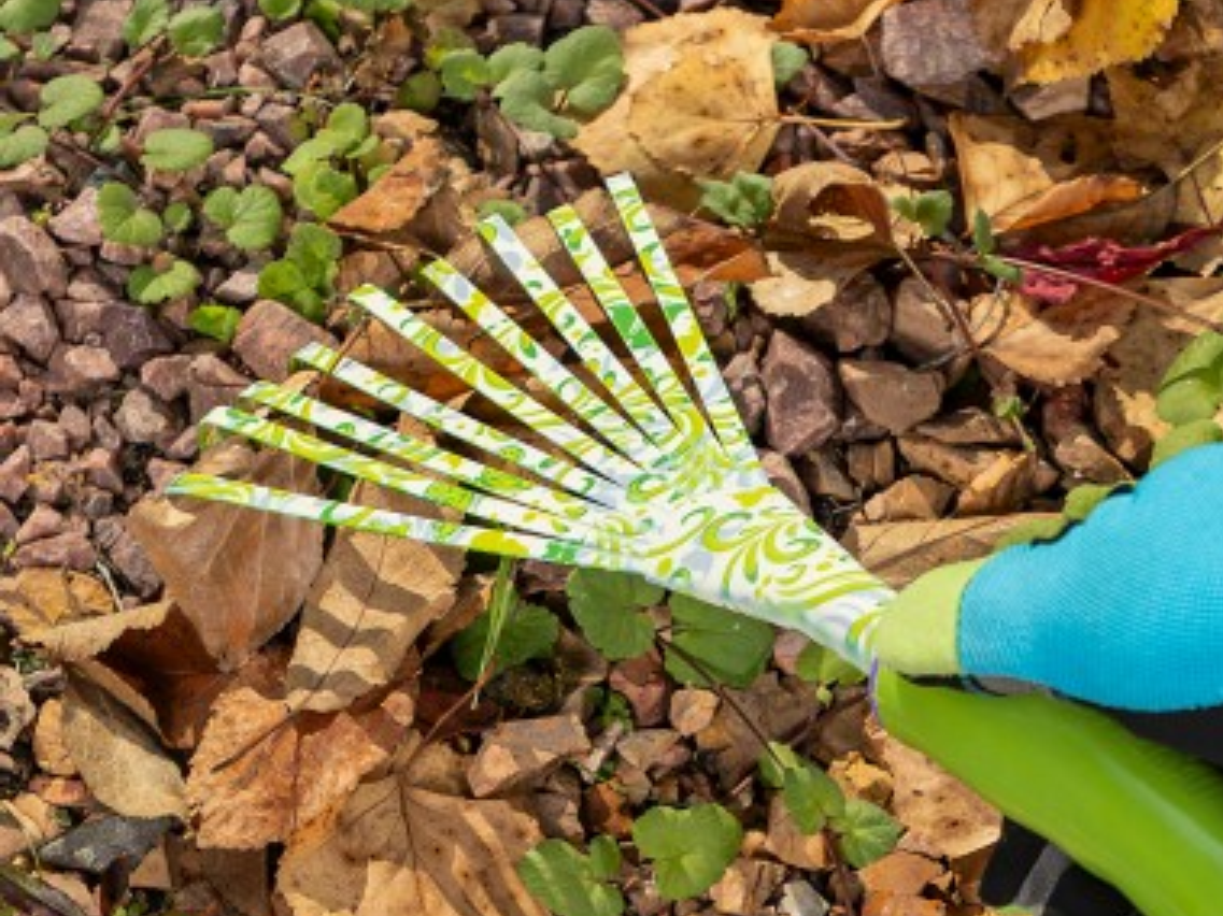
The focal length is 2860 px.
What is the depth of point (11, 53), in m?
0.766
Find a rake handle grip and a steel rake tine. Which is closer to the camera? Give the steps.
Rake handle grip: pixel (1189, 869), depth ≈ 52.4 cm
Steel rake tine: pixel (682, 324), depth ≈ 72.8 cm
Comparison: 52.4 < 72.8
Answer: rake handle grip
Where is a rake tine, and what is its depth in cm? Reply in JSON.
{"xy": [411, 449], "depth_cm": 71.5}
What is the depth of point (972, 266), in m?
0.748
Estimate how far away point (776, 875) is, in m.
0.717
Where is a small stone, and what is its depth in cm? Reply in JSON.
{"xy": [798, 395], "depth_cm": 73.3}
